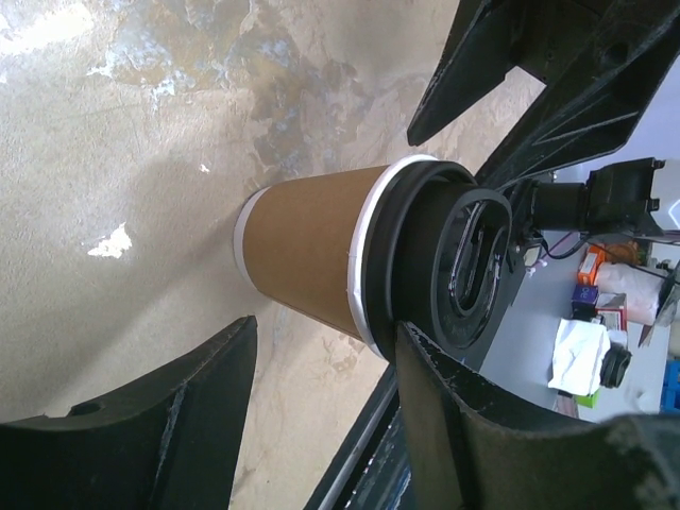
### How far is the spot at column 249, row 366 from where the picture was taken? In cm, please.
13cm

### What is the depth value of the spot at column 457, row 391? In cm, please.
8cm

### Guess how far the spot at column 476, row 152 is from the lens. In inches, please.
17in

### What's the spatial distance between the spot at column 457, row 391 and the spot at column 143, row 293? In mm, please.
146mm

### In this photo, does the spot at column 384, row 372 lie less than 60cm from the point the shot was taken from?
yes

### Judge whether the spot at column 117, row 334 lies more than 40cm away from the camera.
no

